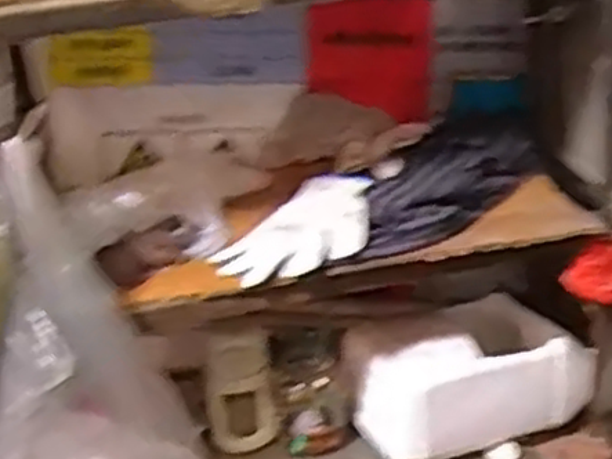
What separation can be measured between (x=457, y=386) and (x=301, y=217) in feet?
0.85

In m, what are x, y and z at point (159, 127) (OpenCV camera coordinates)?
(-0.169, -0.120, 1.107)

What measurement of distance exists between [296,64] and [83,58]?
0.25m

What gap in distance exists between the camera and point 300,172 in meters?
1.11

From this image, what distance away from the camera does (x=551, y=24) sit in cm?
105.6

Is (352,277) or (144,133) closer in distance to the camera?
(352,277)

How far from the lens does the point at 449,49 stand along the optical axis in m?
1.12

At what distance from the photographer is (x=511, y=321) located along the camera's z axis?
44.80 inches

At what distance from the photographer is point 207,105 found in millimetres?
1122

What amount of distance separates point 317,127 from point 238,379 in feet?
1.03

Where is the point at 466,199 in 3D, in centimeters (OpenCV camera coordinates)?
(17.7, -3.3, 100.0)

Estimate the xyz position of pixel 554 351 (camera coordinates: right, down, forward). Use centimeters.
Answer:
(29.1, 14.3, 105.5)

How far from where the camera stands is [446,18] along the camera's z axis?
1097mm

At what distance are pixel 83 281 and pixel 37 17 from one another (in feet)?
0.81

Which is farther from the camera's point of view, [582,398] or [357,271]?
[582,398]

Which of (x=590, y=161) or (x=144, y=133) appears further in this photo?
(x=144, y=133)

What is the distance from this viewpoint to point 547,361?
3.451ft

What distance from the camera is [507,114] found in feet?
3.65

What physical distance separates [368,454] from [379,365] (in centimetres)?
11.6

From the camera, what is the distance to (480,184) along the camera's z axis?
3.325 feet

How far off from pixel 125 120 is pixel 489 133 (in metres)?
0.42
